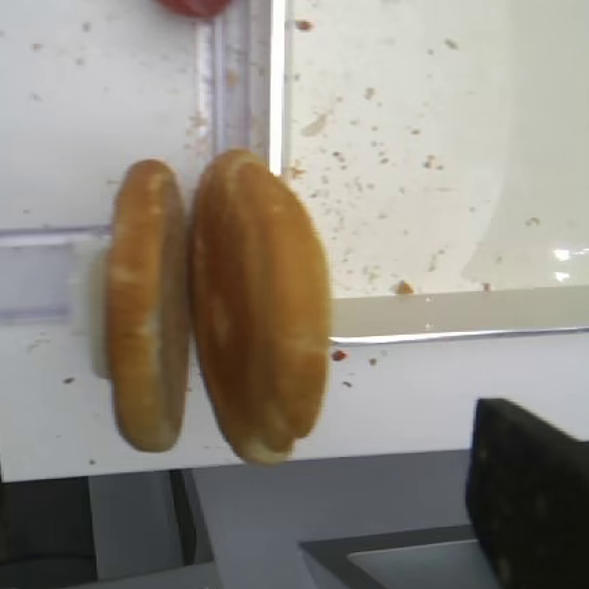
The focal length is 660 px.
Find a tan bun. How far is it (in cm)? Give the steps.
Pixel: (259, 265)
Edges: (261, 159), (261, 461)
Size in pixels = 461 − 159 = 302 px
True size ≈ 8.1 cm
Distance from the camera = focal length × true size / size in pixels = 660 × 8.1 / 302 = 17.7 cm
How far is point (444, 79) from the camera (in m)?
0.24
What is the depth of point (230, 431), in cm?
19.2
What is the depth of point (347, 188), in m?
0.25
